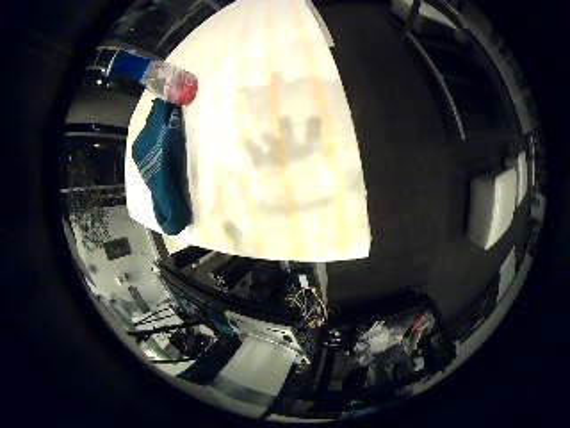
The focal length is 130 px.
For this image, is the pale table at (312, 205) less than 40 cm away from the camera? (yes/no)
Yes

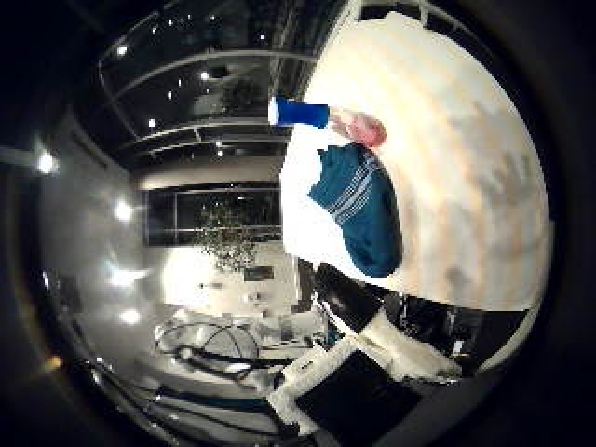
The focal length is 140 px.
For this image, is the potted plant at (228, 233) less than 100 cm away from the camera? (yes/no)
No

